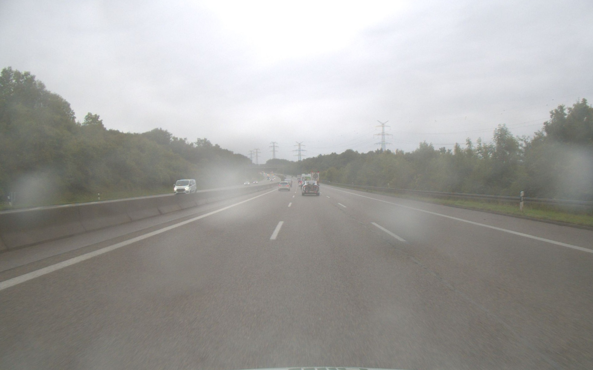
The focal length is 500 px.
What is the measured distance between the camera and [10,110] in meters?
70.9

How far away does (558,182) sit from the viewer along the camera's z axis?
27391 millimetres

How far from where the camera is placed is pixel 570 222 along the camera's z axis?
18.4m

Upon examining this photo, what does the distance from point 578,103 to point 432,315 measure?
86.0 feet

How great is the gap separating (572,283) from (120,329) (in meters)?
6.51

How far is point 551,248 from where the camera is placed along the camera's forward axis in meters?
11.5

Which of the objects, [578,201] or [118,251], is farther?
[578,201]

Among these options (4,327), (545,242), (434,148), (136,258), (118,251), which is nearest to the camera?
(4,327)

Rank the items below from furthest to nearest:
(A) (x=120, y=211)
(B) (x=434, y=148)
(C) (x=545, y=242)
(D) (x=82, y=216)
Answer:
1. (B) (x=434, y=148)
2. (A) (x=120, y=211)
3. (D) (x=82, y=216)
4. (C) (x=545, y=242)

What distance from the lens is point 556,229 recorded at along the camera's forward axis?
53.3 ft

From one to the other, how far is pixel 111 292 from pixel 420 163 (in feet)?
178

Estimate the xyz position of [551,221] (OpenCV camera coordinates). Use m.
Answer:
(9.97, 1.38, 19.53)

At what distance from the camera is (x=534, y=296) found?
6.79m

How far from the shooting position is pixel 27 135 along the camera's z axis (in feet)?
203

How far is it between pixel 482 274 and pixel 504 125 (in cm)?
3237

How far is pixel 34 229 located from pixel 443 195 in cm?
3558

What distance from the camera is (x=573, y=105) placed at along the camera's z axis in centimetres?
2827

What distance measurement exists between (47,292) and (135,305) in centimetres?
168

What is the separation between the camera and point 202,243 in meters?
12.3

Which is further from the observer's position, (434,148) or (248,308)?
(434,148)

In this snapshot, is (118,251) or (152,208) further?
(152,208)

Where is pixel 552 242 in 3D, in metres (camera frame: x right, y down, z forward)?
(6.57, 1.42, 12.80)

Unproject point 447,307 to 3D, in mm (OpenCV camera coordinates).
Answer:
(1884, 1460, 6254)
